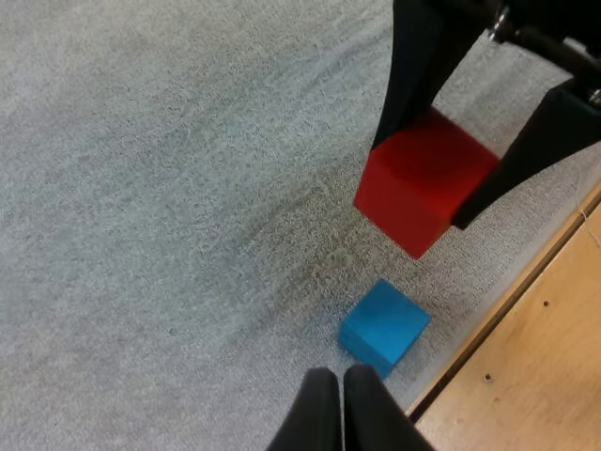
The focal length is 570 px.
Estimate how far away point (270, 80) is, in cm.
47.1
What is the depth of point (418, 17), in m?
0.197
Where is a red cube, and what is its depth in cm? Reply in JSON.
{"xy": [428, 180], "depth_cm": 22.4}
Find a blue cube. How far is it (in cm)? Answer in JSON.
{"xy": [384, 325], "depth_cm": 33.9}
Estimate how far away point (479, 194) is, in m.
0.222
